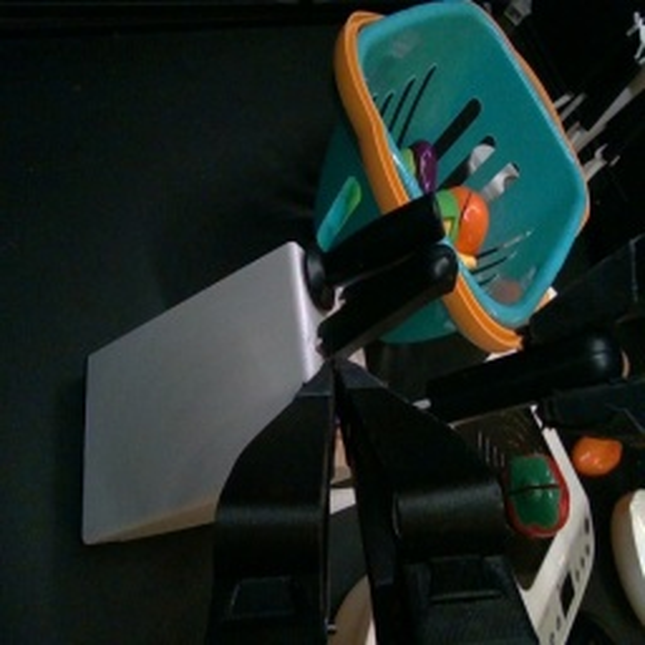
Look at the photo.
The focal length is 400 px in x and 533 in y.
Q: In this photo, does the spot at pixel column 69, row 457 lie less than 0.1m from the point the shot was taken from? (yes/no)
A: No.
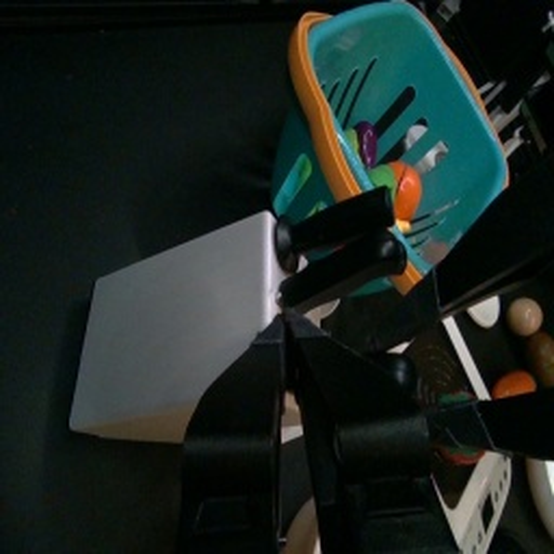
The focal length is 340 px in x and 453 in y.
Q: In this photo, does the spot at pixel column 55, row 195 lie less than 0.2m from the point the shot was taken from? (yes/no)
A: No.
